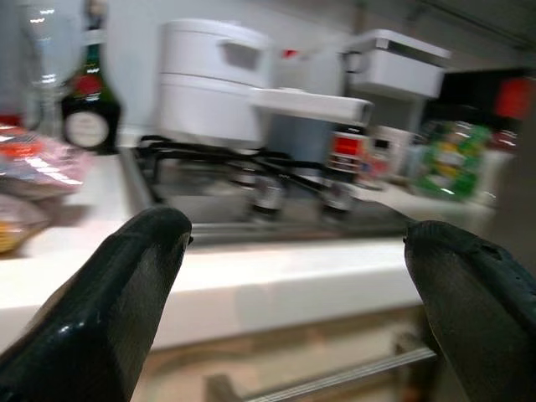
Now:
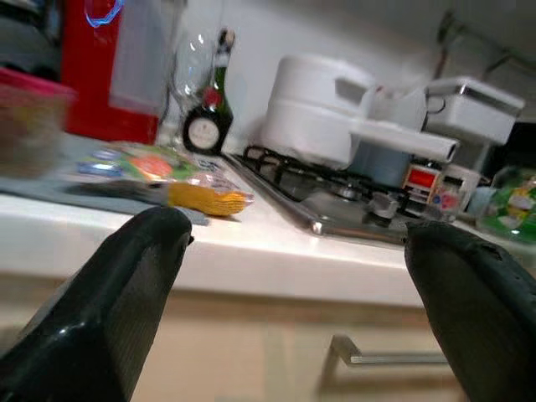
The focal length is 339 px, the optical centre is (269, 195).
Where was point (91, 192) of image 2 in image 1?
out of view
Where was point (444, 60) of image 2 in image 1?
[362, 14]
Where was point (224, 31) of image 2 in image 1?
[90, 1]
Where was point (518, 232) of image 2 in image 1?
[451, 191]
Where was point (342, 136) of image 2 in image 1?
[241, 110]
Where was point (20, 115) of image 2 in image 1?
out of view
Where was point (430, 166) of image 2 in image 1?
[353, 131]
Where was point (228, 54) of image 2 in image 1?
[102, 28]
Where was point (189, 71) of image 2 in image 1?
[54, 55]
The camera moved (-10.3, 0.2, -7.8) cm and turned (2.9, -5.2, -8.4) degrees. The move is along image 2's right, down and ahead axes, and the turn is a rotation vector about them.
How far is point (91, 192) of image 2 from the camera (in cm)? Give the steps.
Same point in image 1: out of view, so can't triangulate
Depth by eye ≈ 23.5 cm
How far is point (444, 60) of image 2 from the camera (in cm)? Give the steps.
Same point in image 1: (362, 14)
Lens distortion: small
With the camera's turn undone = (362, 14) rotated by (-2.9, 5.2, 8.4) degrees = (418, 48)
Parallax in x = 418 − 444 = -26 px
Pixels from centre = 418 − 269 = 149 px
Depth = (focal length × move right − pixels from centre × move ahead) / parallax = (339 × (-10.3) − 149 × (-7.8)) / (-26) = (-3491.7 − (-1162.2)) / (-26) = -2329.5 / (-26) = 89.6 cm
